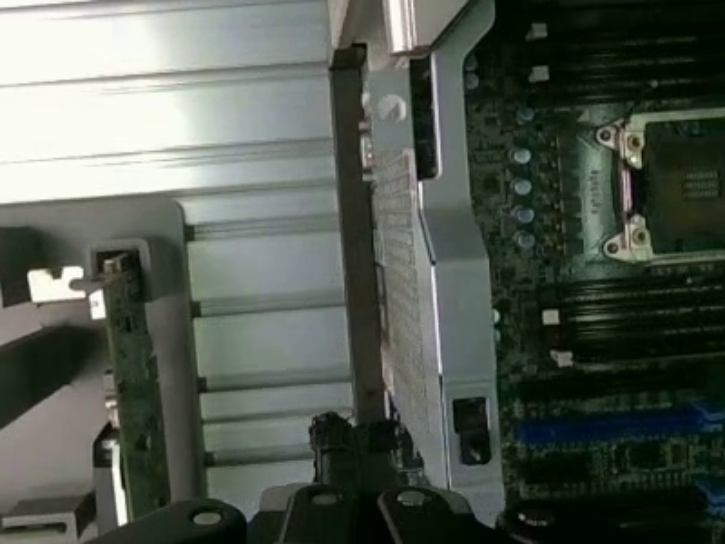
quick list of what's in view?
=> motherboard, CPU socket, blue slots, metal chassis, upright green card, grey holder, gripper fingers
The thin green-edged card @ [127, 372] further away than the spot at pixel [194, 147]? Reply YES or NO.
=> NO
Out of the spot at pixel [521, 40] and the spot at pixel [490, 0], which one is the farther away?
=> spot at pixel [521, 40]
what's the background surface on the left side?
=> It's a ribbed silver metal surface, with a grey holder in front of it.
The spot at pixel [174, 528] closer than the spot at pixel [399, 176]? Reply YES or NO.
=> YES
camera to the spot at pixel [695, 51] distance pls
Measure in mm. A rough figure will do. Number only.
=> 357
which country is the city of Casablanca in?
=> Morocco
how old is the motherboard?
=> Can't tell its age from a photo.
